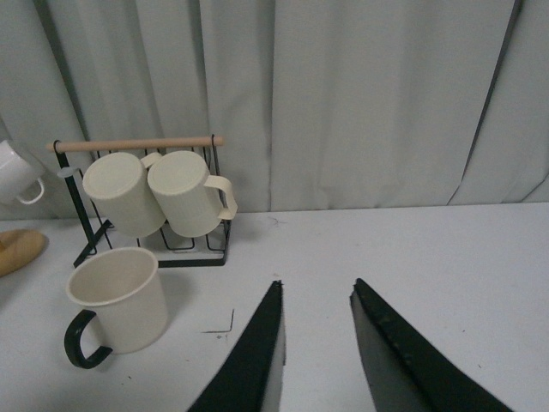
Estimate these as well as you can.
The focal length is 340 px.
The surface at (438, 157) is 11 centimeters above the tabletop.
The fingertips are 26 centimeters off the tabletop.
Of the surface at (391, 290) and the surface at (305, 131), the surface at (391, 290) is lower.
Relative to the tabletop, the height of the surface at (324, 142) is 14 centimeters.
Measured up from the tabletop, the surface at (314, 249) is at 0 centimeters.
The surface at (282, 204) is 2 centimeters above the tabletop.
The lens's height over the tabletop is 33 centimeters.
